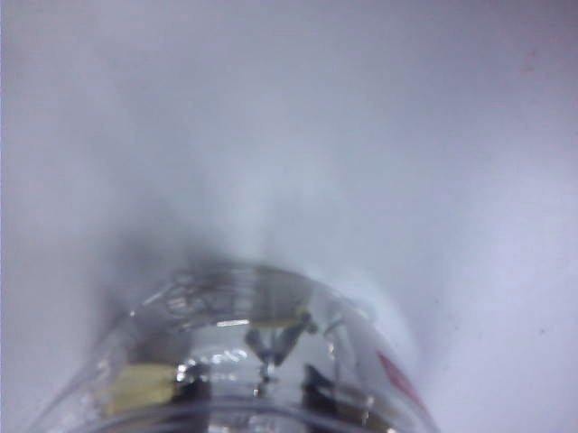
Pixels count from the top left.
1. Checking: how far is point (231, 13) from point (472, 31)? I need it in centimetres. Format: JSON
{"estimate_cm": 6.1}
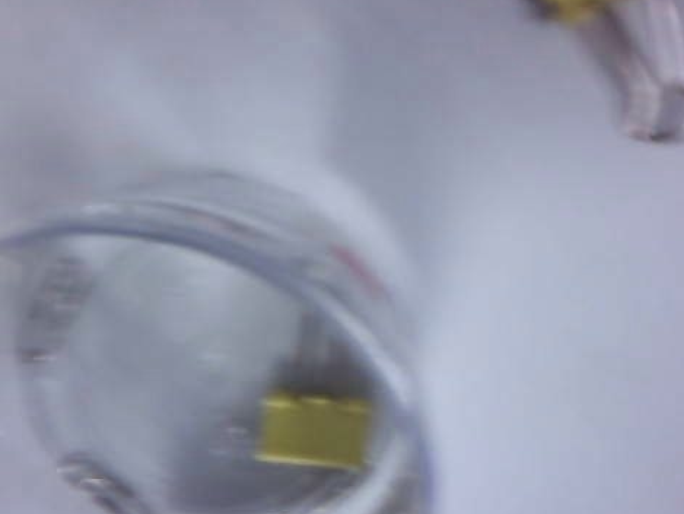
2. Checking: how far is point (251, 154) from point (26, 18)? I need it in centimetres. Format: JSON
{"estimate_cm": 5.7}
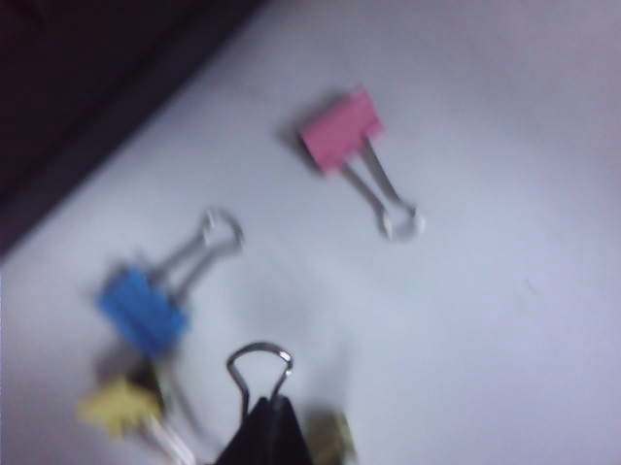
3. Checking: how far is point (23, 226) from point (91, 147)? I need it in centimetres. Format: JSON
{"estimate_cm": 3.0}
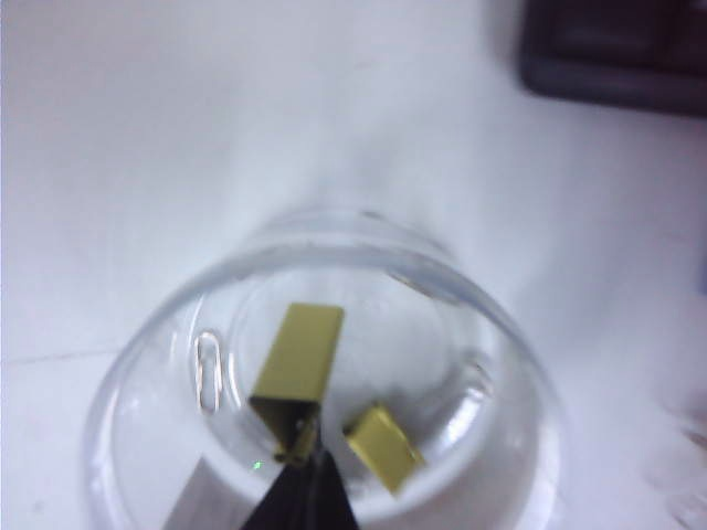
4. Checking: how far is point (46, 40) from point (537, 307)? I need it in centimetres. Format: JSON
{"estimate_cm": 16.2}
